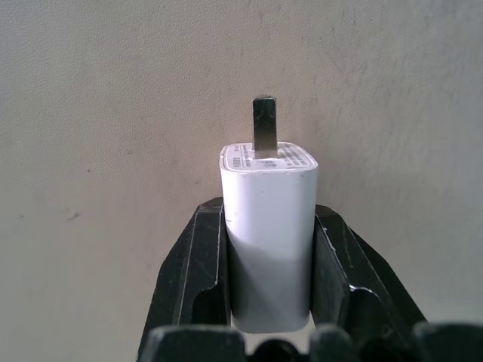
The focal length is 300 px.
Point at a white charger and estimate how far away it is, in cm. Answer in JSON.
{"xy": [269, 175], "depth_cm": 6.7}
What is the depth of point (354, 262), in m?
0.06
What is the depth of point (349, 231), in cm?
7.3
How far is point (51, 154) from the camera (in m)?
0.11
